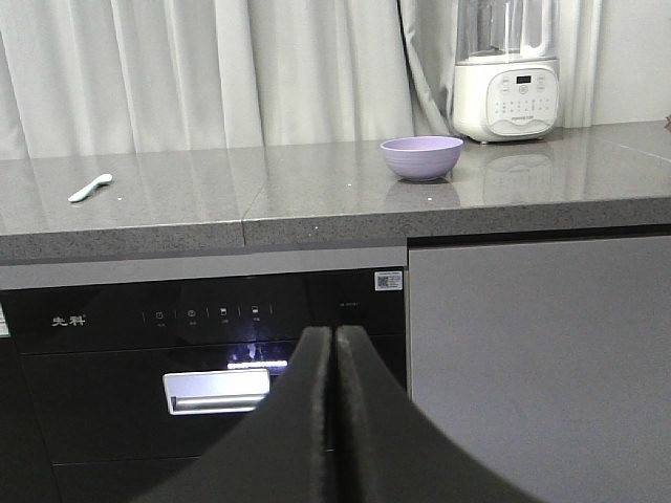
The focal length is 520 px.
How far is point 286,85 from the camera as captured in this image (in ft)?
4.269

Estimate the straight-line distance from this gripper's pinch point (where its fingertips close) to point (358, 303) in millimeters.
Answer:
664

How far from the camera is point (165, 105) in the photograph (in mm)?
1315

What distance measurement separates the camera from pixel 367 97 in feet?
4.298

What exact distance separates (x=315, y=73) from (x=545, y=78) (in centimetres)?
52.5

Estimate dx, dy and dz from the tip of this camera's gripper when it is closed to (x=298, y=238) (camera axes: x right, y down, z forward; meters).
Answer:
(-0.052, -0.025, 0.606)

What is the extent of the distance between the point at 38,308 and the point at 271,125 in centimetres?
72.5

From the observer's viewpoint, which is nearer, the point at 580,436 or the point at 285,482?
the point at 285,482

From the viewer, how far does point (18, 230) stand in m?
0.748

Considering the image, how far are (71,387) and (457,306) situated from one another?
60.9 centimetres

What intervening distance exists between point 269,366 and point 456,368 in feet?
0.944

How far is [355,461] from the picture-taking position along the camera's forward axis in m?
0.074

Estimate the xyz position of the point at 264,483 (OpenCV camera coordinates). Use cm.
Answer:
(-0.8, 2.9, 6.2)

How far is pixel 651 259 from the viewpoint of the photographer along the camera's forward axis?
2.441 ft

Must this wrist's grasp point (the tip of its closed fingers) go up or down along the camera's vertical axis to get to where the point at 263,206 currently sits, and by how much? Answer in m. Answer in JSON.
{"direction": "up", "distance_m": 0.072}

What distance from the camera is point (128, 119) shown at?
4.352 ft

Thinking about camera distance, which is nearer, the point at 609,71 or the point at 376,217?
the point at 376,217

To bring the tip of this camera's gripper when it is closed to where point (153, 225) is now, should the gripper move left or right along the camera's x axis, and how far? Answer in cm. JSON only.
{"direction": "left", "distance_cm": 25.0}

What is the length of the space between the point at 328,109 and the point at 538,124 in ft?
1.621

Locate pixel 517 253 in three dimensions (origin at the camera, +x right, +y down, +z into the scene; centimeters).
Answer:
(25.6, 2.6, 74.3)

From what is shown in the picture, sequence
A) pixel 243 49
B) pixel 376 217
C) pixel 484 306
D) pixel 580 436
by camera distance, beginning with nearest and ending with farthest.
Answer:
pixel 376 217 → pixel 484 306 → pixel 580 436 → pixel 243 49

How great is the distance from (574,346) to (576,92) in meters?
0.732

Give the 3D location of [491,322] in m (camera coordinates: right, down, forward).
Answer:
(0.230, 0.130, 0.781)

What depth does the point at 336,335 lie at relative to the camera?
0.368 feet

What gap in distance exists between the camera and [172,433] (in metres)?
0.860

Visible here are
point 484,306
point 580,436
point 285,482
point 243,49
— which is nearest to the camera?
point 285,482
